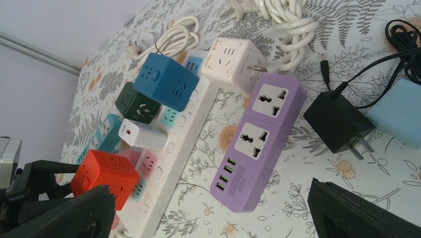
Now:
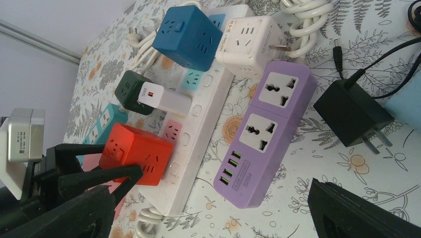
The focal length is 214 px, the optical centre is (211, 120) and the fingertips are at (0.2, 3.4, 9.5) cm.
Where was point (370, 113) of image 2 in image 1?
[353, 122]
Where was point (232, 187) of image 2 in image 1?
[227, 193]
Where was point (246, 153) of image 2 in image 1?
[241, 160]
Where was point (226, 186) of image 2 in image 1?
[222, 191]
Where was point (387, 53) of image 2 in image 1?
[367, 67]
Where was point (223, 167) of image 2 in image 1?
[219, 173]
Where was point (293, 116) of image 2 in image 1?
[284, 125]
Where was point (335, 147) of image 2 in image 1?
[324, 153]
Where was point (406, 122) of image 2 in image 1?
[386, 130]
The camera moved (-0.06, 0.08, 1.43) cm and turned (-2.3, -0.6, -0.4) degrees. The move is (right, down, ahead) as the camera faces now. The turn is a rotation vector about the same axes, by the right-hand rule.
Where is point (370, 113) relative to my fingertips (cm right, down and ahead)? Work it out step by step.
In image 1: (353, 122)
Lens distortion: small
Corrected for the turn = (353, 122) rotated by (2.3, 0.6, 0.4) degrees = (356, 114)
Shift in x = 356 − 370 = -14 px
Pixels from centre = 356 − 211 = 145 px
Depth = (focal length × move right − pixels from centre × move ahead) ÷ shift = (214 × (-0.06) − 145 × 1.43) ÷ (-14) = (-12.84 − 207.35) ÷ (-14) = -220.19 ÷ (-14) = 15.7 cm
Right of the camera ≈ 11.8 cm
Down from the camera ≈ -0.6 cm
From the fingertips = (right, down, depth) − fingertips = (11.8, -0.6, 15.7) − (0.2, 3.4, 9.5) = (11.6, -4.0, 6.2) cm
Between the fingers? no
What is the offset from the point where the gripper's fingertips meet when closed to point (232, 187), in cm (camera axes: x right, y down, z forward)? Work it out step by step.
In image 1: (227, 193)
Lens distortion: small
Corrected for the turn = (227, 193) rotated by (2.3, 0.6, 0.4) degrees = (229, 184)
Shift in x = 229 − 232 = -3 px, too small to triangulate
Estimated depth ≈ 22.5 cm
Right of the camera = (x − centre x) × depth ÷ focal length = (232 − 211) × 22.5 ÷ 214 = 2.2 cm
Down from the camera = (y − centre y) × depth ÷ focal length = (187 − 120) × 22.5 ÷ 214 = 7.0 cm
From the fingertips = (right, down, depth) − fingertips = (2.2, 7.0, 22.5) − (0.2, 3.4, 9.5) = (2.0, 3.6, 13.0) cm
Between the fingers? no
